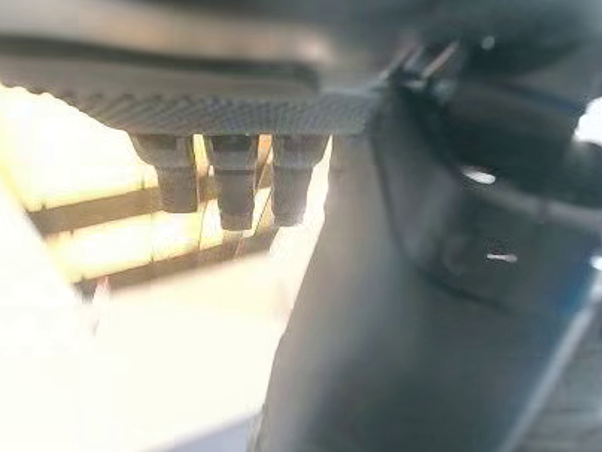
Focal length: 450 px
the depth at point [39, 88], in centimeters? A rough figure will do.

approx. 6 cm

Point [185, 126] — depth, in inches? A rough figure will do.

approx. 3 in

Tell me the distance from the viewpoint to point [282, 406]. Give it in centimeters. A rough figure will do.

approx. 7 cm

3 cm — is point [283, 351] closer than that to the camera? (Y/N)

N

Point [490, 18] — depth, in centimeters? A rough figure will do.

approx. 5 cm

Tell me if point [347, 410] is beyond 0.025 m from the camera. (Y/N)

Y

